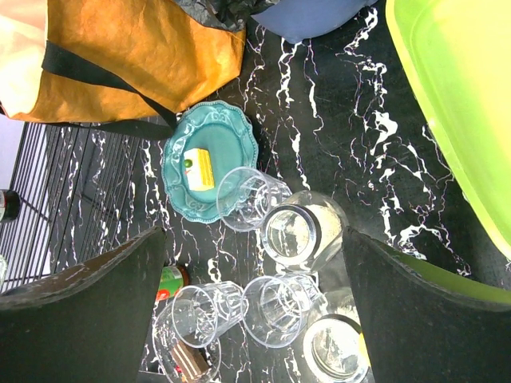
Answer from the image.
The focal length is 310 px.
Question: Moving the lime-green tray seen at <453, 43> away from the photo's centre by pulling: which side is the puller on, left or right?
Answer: right

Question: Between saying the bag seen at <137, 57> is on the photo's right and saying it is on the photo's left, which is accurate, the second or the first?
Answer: the second

